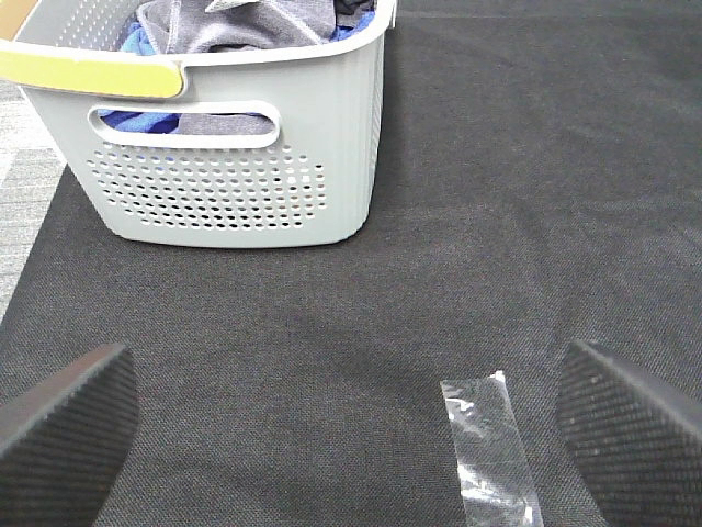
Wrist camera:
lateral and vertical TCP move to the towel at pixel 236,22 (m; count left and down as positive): +0.09, -0.08
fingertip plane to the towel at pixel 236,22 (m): 0.39
